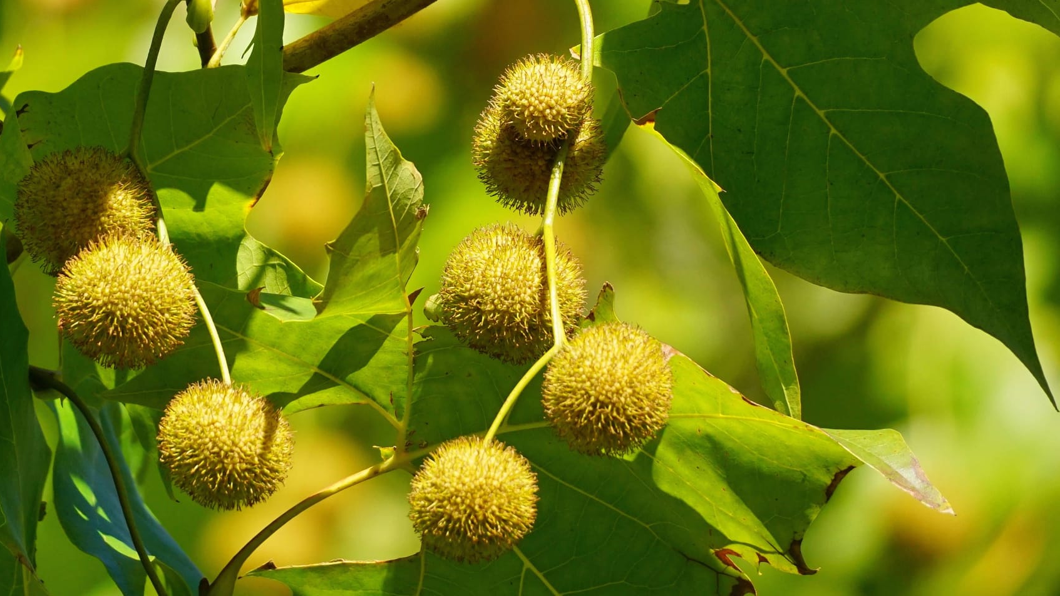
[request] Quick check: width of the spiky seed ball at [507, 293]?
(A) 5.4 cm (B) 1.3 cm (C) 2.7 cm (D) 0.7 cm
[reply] C
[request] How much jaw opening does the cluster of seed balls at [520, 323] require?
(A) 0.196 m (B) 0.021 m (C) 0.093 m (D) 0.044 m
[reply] D
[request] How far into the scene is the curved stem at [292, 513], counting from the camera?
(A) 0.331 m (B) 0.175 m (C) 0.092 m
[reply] A
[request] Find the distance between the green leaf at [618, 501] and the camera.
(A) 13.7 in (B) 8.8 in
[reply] A
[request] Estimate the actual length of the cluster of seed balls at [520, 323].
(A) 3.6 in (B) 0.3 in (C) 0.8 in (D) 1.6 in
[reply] A
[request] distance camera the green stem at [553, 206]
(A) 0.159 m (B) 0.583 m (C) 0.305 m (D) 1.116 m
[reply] C
